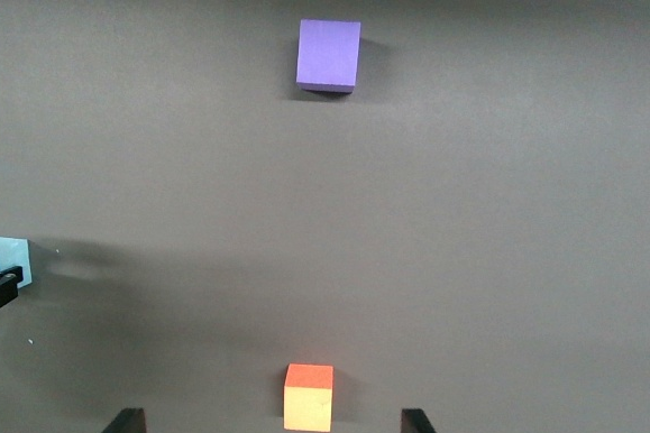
[request] In the image, going from the orange block at <310, 396> to the purple block at <330, 55>, is the direction up or down?
[reply] Up
[request] Hey, quick question: would the orange block at <310, 396> be too wide for the gripper if the fingers open to 3 cm? Return a boolean.
[reply] True
